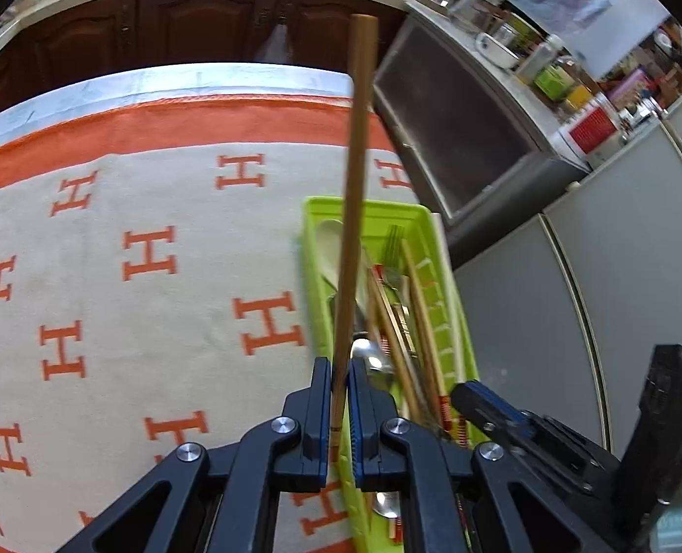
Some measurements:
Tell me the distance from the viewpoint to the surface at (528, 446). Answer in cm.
The picture puts the surface at (528, 446) at a depth of 10.7 centimetres.
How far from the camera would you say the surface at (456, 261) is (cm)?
Seen from the camera, the surface at (456, 261) lies at a depth of 77.1 centimetres.
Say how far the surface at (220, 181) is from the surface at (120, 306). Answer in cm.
The vector from the surface at (220, 181) to the surface at (120, 306) has a length of 14.3 centimetres.
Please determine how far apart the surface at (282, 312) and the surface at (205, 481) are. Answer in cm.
The straight-line distance between the surface at (282, 312) and the surface at (205, 481) is 17.4 centimetres.
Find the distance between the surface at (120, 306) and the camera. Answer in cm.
The surface at (120, 306) sits 18.3 centimetres from the camera.
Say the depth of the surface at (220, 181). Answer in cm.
The estimated depth of the surface at (220, 181) from the camera is 25.5 centimetres.
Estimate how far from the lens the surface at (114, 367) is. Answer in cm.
The camera sees the surface at (114, 367) at a depth of 16.4 centimetres.
